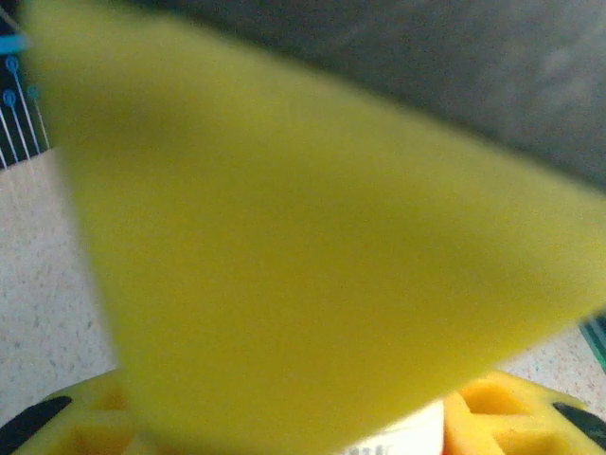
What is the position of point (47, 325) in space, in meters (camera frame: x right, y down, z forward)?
(-0.199, 0.077, 0.285)

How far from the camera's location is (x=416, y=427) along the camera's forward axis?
0.050 meters

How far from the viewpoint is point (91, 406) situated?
6.1 cm

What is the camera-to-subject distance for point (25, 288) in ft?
1.036

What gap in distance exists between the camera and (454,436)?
2.02 inches

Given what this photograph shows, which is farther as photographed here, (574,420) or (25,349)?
(25,349)

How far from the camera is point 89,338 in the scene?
10.99 inches

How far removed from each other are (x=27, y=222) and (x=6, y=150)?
17.0 cm

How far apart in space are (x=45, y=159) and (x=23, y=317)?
1.092ft

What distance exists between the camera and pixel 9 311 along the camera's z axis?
293 mm

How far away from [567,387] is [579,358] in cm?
4.2

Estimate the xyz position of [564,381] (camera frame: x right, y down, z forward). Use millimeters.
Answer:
(210, 124, 293)

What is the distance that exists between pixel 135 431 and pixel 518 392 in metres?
0.061

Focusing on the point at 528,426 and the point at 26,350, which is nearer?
the point at 528,426

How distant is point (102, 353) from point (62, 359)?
2.6cm

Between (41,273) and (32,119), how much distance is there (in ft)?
1.010

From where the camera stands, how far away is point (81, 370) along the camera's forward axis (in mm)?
256

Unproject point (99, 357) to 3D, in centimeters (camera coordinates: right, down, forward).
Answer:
(-14.8, 9.5, 26.7)

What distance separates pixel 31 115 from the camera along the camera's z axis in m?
0.519

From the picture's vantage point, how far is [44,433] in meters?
0.054
